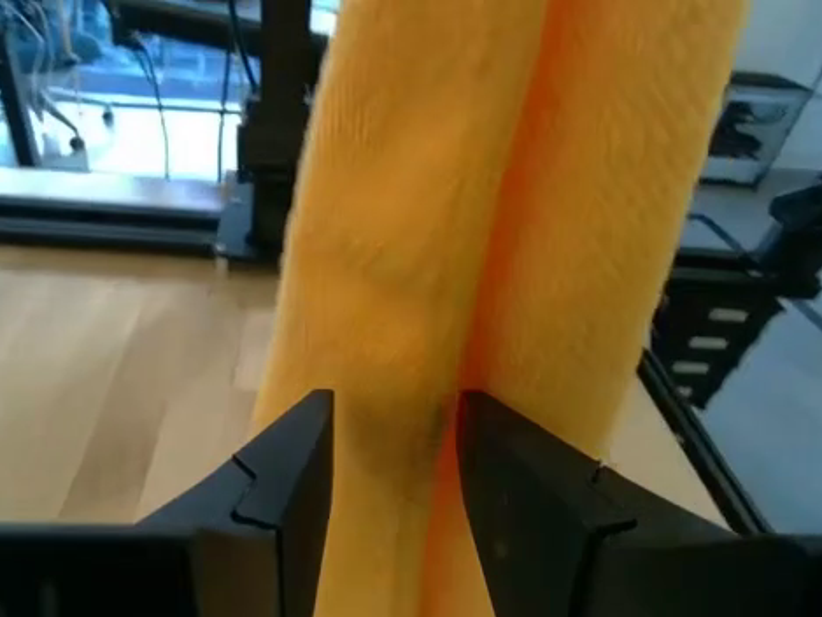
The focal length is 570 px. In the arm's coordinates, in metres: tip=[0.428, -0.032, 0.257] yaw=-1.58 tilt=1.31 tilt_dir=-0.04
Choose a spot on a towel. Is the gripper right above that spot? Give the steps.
Towel: pixel (516, 113)
Spot straight below the gripper: (401, 419)
Gap right in the picture: about 0.013 m
Gap up in the picture: about 0.021 m
Picture right, in the arm's axes = (cos(yaw), sin(yaw)) = (cos(-1.58), sin(-1.58)) = (-0.009, -1.000)
Picture up, in the arm's axes = (-sin(yaw), cos(yaw)) = (1.000, -0.009)
Move = gap right * picture right + gap up * picture up = 0.013 * (-0.009, -1.000) + 0.021 * (1.000, -0.009) = (0.021, -0.013) m
Goal = tip + move = (0.428, -0.032) + (0.021, -0.013) = (0.449, -0.045) m
Length of the move = sqrt(0.021^2 + (-0.013)^2) = 0.025 m
Lined up (within 0.02 m)? 0.025 >= 0.02, so no
